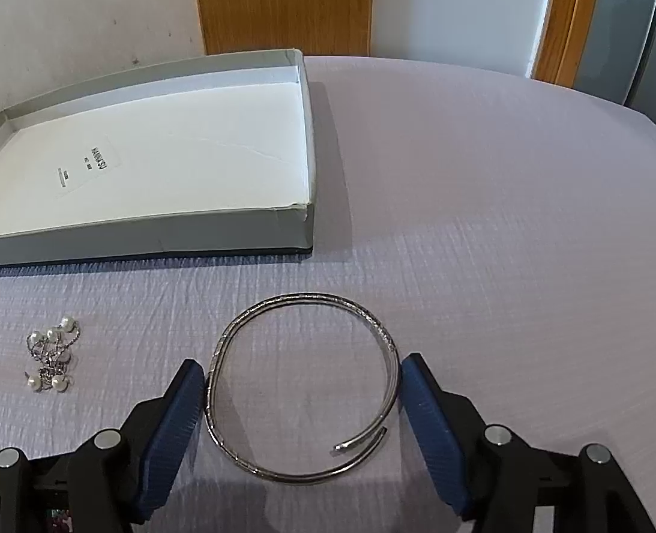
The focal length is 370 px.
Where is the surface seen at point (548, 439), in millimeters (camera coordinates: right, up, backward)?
(84, -64, -110)

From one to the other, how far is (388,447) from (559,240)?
0.469 feet

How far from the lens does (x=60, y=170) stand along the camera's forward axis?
0.659 ft

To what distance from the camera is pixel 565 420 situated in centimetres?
11.4

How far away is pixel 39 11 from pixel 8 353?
1.234 ft

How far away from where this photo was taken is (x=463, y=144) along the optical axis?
0.733 ft

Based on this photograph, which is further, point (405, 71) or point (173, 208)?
point (405, 71)

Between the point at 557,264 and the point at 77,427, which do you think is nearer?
the point at 77,427

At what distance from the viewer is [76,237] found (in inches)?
5.26

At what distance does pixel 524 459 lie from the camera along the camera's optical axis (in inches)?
2.50

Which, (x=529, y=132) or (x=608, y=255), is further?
(x=529, y=132)

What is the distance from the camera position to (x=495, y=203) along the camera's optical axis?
0.617ft

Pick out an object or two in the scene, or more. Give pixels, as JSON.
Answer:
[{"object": "open-ended silver bangle", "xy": [301, 301]}]

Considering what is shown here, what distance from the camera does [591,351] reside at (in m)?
0.13

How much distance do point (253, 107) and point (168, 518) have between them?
0.25m

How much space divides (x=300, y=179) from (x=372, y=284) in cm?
7.3

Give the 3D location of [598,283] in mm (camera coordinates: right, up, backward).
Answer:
(142, -8, -156)

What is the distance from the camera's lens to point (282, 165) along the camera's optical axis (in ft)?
0.65
